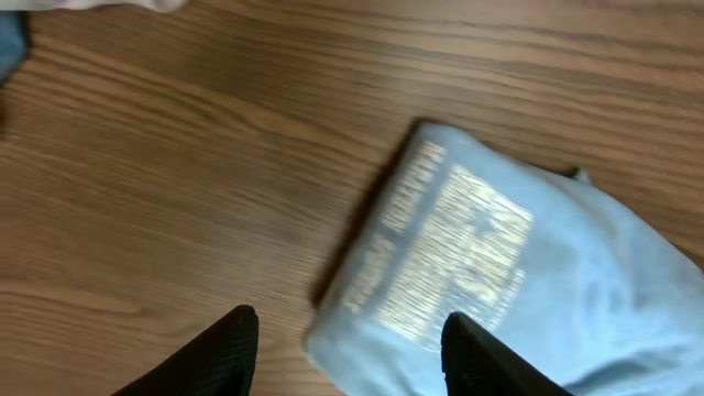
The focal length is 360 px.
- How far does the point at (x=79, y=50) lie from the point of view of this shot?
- 18.3 cm
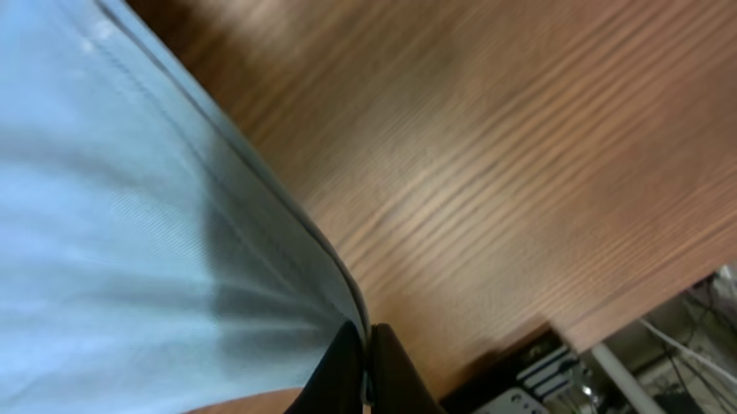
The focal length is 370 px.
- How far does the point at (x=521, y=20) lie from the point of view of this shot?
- 19.4 cm
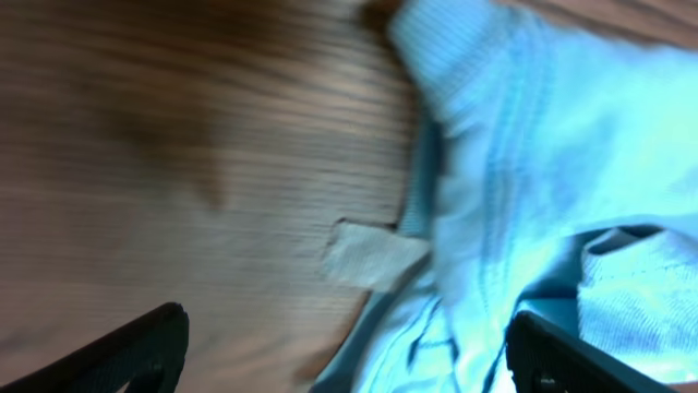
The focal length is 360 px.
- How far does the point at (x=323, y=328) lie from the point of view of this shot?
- 14.9 cm
